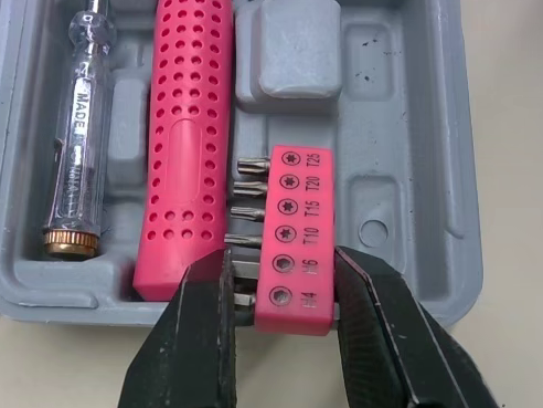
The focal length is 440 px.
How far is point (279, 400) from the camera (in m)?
0.101
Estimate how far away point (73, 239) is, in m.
0.108
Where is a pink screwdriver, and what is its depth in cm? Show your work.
Location: (191, 83)
Edge pixels: (148, 136), (227, 142)
Size in the image = √((227 - 148)² + (142 - 136)²) = 79 px
Actual size ≈ 2.0 cm
Distance = focal length × actual size / size in the image = 440 × 2.0 / 79 = 11.1 cm
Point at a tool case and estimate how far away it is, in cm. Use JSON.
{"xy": [365, 85], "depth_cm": 12.2}
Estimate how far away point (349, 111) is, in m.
0.120
